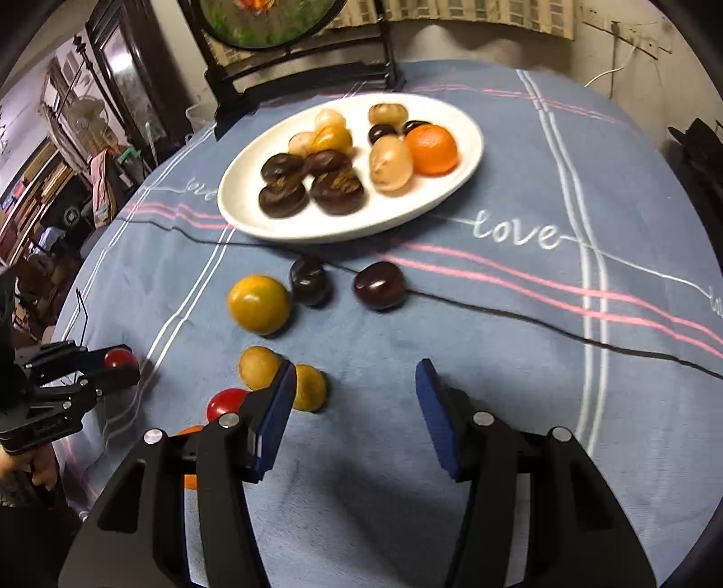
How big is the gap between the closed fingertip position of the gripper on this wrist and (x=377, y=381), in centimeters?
2.4

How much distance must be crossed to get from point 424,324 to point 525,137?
240mm

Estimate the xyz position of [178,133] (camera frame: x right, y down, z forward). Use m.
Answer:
(-1.013, -0.910, 1.123)

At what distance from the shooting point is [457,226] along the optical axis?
190 mm

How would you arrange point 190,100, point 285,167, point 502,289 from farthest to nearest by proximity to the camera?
point 190,100, point 285,167, point 502,289

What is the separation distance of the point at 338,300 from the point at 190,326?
13.3 cm

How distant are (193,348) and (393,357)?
0.507 feet

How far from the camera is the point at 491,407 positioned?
12.4 cm

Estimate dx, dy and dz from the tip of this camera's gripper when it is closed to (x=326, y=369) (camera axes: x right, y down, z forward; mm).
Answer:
(-20, 7, 30)

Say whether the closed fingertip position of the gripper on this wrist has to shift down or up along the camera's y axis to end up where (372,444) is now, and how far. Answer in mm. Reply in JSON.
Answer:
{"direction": "down", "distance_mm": 40}

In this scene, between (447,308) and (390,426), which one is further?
(447,308)

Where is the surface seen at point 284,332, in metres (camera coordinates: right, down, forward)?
(-0.049, 0.024, 0.179)

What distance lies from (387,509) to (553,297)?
154 millimetres

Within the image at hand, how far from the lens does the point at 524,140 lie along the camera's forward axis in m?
0.219

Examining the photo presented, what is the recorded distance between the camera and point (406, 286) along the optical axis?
0.176 metres

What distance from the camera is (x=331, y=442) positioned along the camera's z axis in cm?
13.4

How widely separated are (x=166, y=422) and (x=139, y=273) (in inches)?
7.80

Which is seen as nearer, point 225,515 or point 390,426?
point 225,515

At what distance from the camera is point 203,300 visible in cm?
21.5

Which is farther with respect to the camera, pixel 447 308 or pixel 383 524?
pixel 447 308

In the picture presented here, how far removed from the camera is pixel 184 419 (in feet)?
0.514

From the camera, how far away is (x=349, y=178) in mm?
204

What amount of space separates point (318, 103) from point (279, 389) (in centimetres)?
46.5

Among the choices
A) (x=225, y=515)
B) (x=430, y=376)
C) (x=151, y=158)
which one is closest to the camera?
(x=225, y=515)

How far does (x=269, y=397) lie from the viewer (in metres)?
0.088

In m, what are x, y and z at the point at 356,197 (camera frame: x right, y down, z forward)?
(-0.001, -0.074, 0.202)

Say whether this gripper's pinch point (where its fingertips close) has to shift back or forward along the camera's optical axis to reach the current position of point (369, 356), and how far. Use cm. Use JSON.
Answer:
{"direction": "forward", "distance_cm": 2.8}
